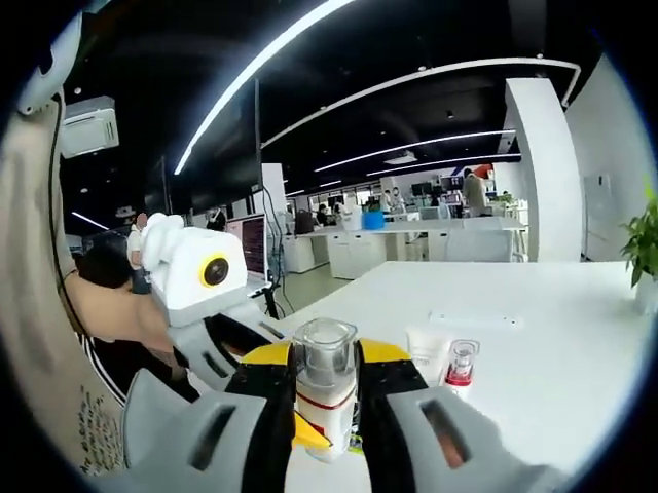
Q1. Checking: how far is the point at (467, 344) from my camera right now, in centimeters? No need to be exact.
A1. 20

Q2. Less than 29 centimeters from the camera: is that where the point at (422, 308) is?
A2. No.

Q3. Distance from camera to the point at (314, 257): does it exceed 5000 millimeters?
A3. No.

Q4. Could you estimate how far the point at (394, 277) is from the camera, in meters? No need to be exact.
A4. 0.97

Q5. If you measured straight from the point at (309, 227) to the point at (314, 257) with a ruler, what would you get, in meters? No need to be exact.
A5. 0.58

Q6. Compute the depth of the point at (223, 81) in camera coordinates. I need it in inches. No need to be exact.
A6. 65

